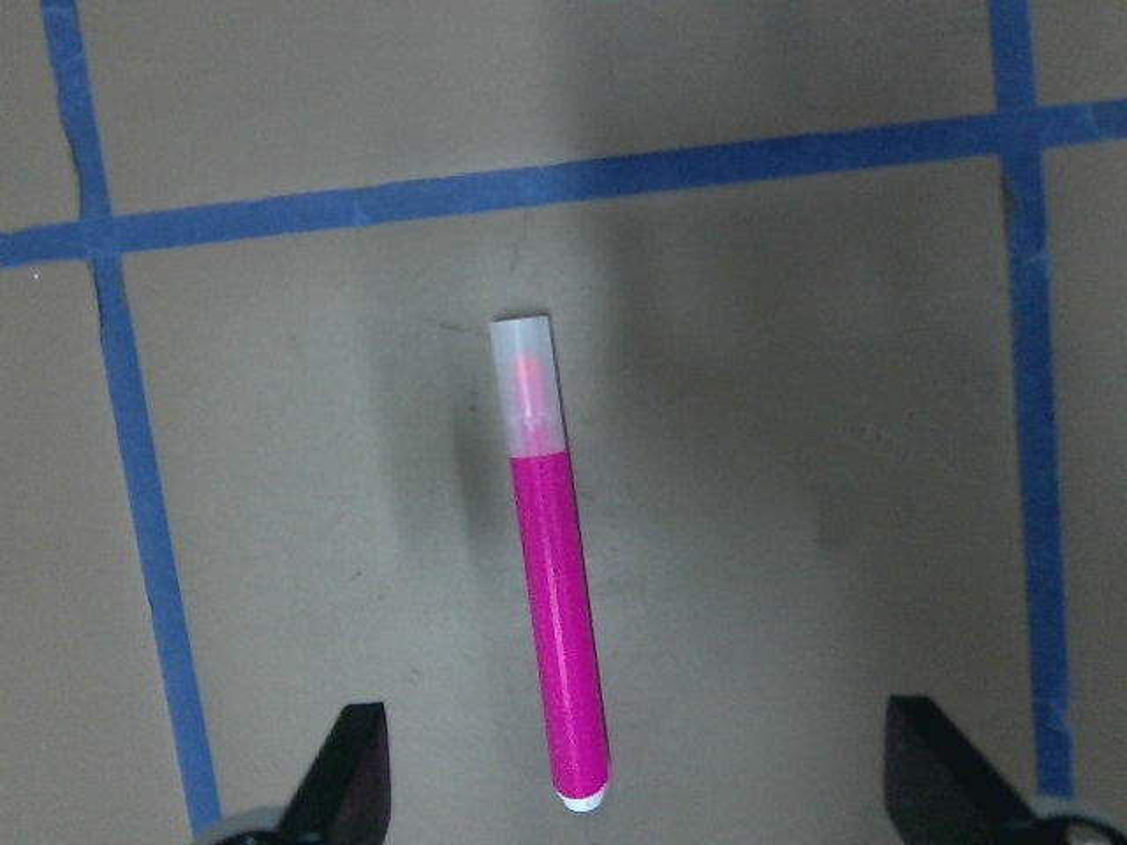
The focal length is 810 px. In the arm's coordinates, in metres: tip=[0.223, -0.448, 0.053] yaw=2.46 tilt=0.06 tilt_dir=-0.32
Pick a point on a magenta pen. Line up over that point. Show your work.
Magenta pen: pixel (559, 617)
Where the gripper would land: (627, 621)
Offset right in the image ≈ -0.018 m
Offset up in the image ≈ 0.003 m
Image right, in the arm's axes = (cos(yaw), sin(yaw)) = (cos(2.46), sin(2.46)) = (-0.777, 0.630)
Image up, in the arm's axes = (-sin(yaw), cos(yaw)) = (-0.630, -0.777)
Move = offset right × image right + offset up × image up = -0.018 × (-0.777, 0.630) + 0.003 × (-0.630, -0.777) = (0.012, -0.014) m
Target = tip + move = (0.223, -0.448) + (0.012, -0.014) = (0.235, -0.462) m
Length of the move = √(0.012² + (-0.014)²) = 0.018 m
Lined up to begin with (within 0.02 m)? 0.018 < 0.02, so yes
